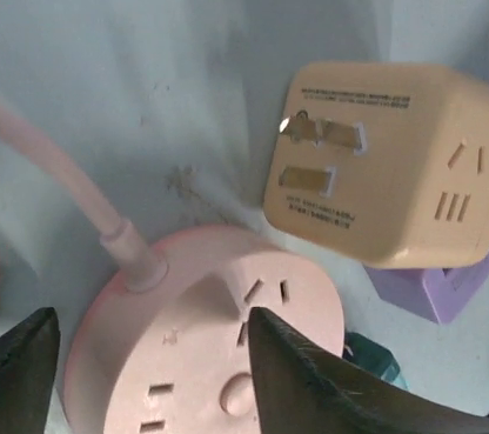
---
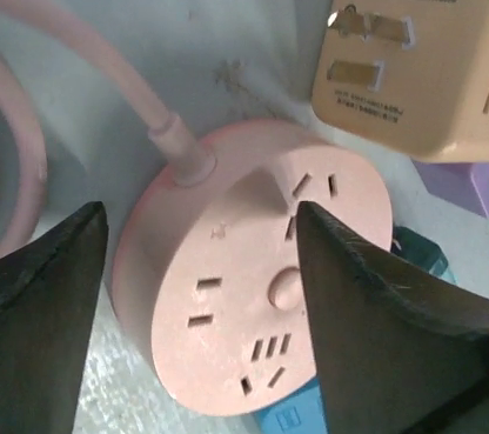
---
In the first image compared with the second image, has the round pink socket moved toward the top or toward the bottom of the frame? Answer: toward the bottom
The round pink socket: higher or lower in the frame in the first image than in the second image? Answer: lower
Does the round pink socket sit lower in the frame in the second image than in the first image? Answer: no
